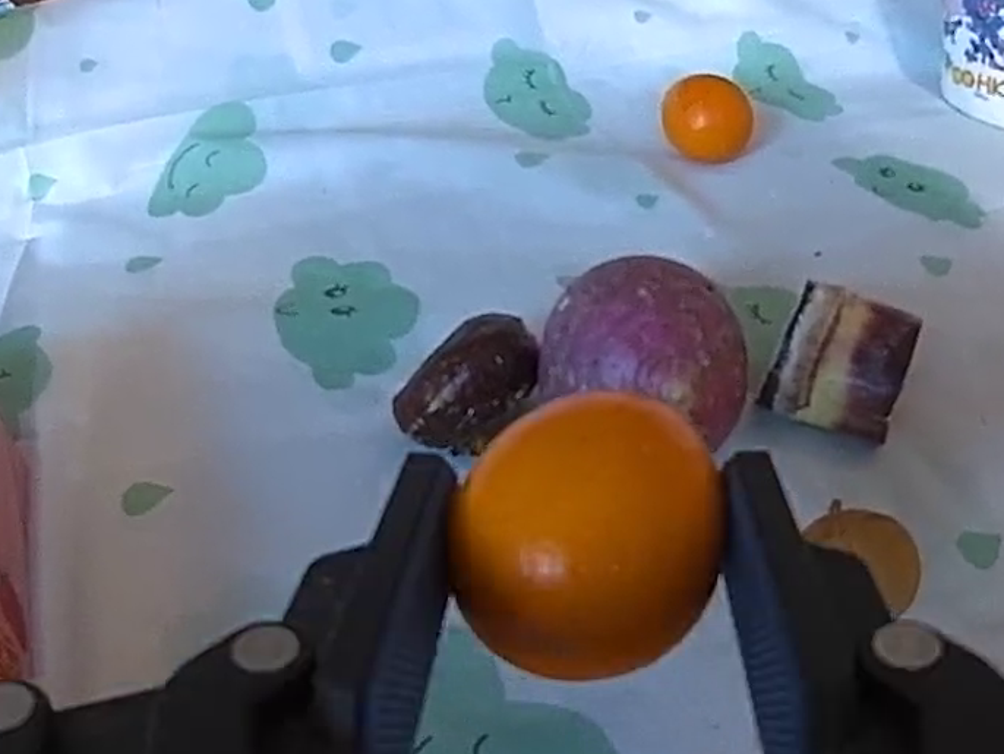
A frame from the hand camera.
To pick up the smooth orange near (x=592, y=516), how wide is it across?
Around 34 millimeters, I'd say.
